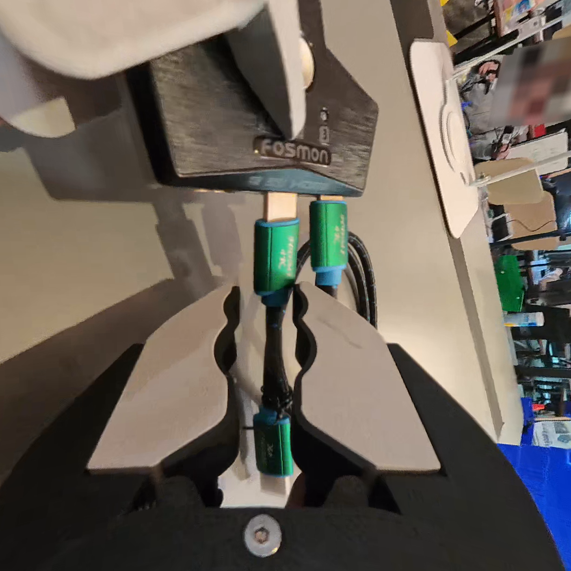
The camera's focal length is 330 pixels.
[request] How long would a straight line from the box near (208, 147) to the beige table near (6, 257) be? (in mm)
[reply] 76 millimetres.
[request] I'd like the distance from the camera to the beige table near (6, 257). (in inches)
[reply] 4.0 inches.
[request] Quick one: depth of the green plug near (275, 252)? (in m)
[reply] 0.120 metres.
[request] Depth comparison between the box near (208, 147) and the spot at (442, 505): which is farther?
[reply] The box near (208, 147).
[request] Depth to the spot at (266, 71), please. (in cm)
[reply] 8.6 centimetres.
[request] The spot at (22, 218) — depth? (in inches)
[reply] 4.2 inches.
